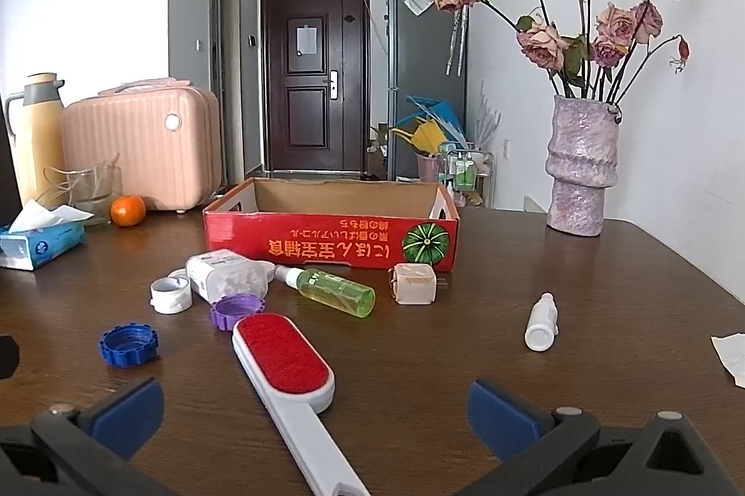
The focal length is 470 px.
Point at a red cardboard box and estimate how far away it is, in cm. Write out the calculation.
Pixel: (359, 224)
Edge pixels: (203, 217), (457, 228)
Size in pixels = sqrt((457 - 203)^2 + (228 - 217)^2) = 254 px
Physical size: about 32.7 cm
Depth = focal length * physical size / size in pixels = 470 * 32.7 / 254 = 60.5 cm
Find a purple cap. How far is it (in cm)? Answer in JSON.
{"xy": [226, 309], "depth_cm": 47.1}
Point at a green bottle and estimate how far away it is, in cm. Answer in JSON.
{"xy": [352, 298], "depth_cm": 47.0}
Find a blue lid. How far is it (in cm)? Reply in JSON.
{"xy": [132, 343], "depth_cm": 41.9}
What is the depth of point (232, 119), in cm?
424.6
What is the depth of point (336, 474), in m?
0.25
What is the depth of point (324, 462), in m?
0.27
